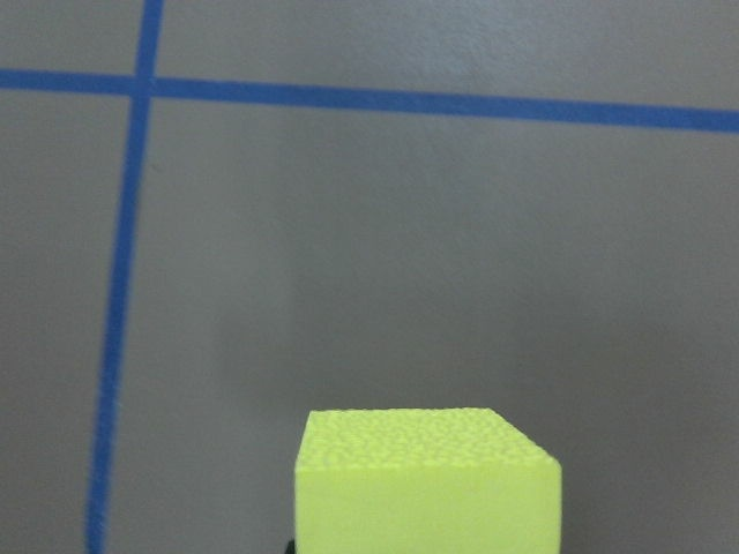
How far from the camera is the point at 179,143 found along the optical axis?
9.70 inches

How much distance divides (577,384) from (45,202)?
0.253 m

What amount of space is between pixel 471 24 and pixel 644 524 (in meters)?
0.228

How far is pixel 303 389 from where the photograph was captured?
0.760 ft

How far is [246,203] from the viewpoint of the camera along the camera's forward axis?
0.242m

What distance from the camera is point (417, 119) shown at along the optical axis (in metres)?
0.241

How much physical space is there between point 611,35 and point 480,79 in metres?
0.062

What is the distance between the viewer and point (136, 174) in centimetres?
24.6

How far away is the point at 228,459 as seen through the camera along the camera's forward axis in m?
0.231

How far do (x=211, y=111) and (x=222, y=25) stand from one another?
4.2cm

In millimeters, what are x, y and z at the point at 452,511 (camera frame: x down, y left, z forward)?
(50, -17, 112)

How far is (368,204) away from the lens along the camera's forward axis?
23.8 cm

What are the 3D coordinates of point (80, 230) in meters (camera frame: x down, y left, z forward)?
(-0.021, 0.133, 0.245)

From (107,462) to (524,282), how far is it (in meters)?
0.198

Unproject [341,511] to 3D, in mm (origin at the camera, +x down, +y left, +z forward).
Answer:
(49, 6, 111)

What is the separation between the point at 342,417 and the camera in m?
0.152

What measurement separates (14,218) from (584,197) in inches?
10.24

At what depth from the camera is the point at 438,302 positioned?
9.12 inches
